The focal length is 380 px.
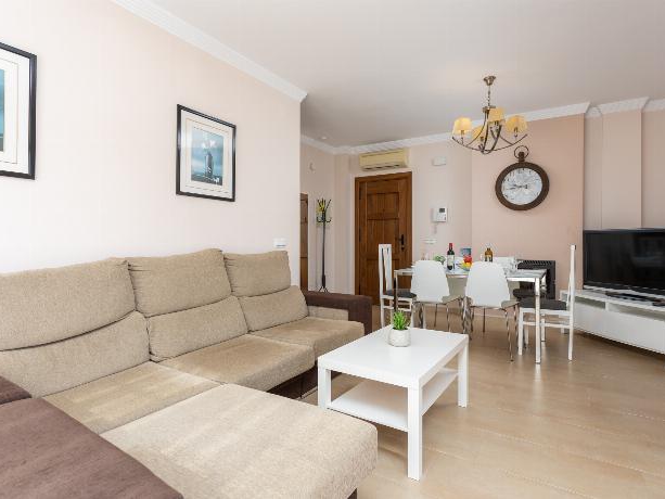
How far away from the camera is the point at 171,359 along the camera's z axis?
2.07m

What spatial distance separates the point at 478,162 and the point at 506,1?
2.77 meters

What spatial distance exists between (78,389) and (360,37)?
2.95 meters

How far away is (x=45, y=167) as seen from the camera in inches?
81.7

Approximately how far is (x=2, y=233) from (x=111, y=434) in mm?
1312

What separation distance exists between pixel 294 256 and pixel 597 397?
2758 millimetres

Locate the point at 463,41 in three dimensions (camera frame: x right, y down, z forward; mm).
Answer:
(1057, -1673, 3045)

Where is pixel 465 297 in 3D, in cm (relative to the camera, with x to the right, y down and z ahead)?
(138, 50, 391)

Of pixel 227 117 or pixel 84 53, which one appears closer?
pixel 84 53

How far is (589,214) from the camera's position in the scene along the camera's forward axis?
459 cm

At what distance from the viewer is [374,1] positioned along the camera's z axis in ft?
8.31

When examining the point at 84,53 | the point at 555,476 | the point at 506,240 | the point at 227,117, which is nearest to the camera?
the point at 555,476

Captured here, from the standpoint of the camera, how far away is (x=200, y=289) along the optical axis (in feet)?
7.97

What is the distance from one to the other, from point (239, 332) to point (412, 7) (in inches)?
99.1

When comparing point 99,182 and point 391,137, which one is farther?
point 391,137

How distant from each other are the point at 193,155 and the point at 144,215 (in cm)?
62

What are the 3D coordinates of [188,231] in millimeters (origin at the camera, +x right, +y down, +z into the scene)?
(-1093, -135, 2870)

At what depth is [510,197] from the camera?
491cm

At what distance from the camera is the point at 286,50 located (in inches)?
126

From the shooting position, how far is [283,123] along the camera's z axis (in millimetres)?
3803

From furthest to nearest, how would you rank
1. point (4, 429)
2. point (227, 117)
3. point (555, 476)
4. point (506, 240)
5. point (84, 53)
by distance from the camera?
point (506, 240) → point (227, 117) → point (84, 53) → point (555, 476) → point (4, 429)

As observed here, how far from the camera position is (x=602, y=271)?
4.09m

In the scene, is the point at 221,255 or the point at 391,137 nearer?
the point at 221,255
